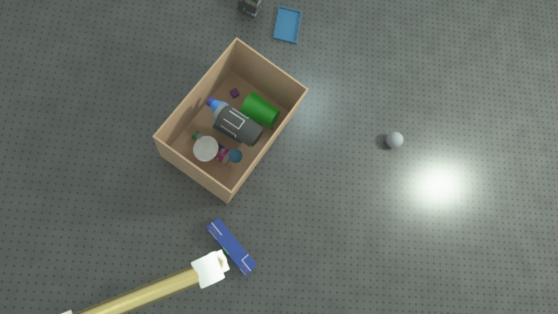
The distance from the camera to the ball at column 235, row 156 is 128 centimeters.
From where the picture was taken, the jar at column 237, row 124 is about 118 centimeters away.
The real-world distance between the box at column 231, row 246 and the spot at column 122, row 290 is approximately 34 centimeters.
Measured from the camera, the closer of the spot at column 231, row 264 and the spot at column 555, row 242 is the spot at column 231, row 264.
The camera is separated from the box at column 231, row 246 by 126 centimeters.
